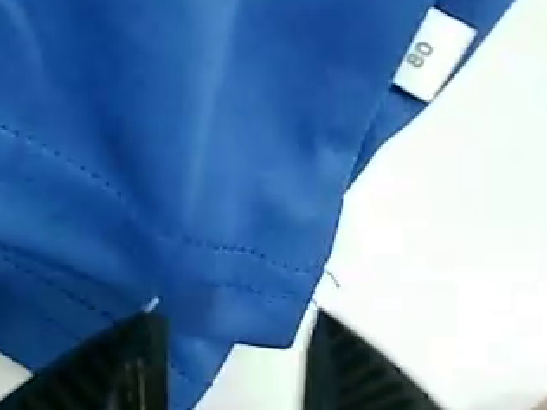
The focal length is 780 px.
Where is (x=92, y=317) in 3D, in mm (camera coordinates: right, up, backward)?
(-36, -22, -153)

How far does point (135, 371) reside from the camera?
11.8 cm

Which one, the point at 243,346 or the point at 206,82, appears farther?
the point at 243,346

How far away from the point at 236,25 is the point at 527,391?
0.137m

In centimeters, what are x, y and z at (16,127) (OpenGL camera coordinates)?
(-4.4, 1.3, -13.1)

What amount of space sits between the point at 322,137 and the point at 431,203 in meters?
0.040

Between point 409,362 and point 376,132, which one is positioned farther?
point 409,362

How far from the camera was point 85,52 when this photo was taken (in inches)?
4.94

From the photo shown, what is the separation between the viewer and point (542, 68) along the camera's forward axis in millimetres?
160

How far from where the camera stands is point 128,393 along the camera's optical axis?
11.6 centimetres

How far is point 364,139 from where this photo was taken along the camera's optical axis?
153 millimetres

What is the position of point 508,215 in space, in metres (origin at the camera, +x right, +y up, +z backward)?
(0.051, -0.002, -0.178)

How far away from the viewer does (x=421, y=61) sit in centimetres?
14.6

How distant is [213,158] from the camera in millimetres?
136

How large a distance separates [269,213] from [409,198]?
0.037 meters

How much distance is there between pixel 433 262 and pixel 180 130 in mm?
75

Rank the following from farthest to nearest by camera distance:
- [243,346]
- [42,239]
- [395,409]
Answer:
[243,346]
[42,239]
[395,409]

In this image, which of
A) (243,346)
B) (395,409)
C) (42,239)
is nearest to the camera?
(395,409)

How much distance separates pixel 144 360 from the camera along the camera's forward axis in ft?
0.395

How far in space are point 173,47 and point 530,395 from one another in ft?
0.476

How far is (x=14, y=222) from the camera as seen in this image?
138 mm

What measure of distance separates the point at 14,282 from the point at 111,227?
22 mm

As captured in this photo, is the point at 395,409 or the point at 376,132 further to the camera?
the point at 376,132
